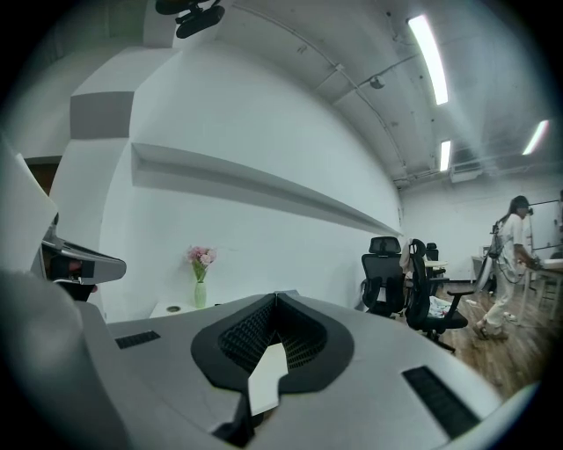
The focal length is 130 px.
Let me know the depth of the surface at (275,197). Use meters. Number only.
0.900
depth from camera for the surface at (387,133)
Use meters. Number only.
1.710
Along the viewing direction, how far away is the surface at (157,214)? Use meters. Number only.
0.506
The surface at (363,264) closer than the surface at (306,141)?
no
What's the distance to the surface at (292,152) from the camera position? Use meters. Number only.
0.843
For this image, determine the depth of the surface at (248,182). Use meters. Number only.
0.795
